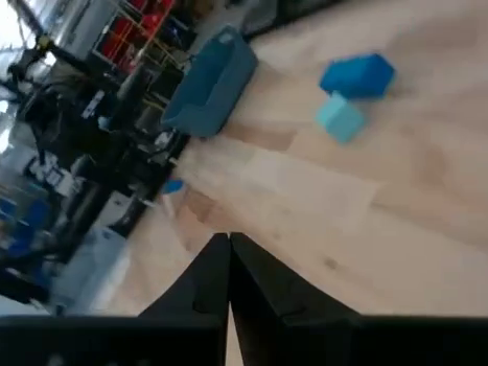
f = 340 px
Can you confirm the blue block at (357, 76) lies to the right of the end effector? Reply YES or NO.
YES
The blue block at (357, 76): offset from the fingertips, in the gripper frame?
13.3 cm right, then 4.3 cm up, then 22.1 cm forward
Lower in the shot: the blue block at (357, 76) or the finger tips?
the finger tips
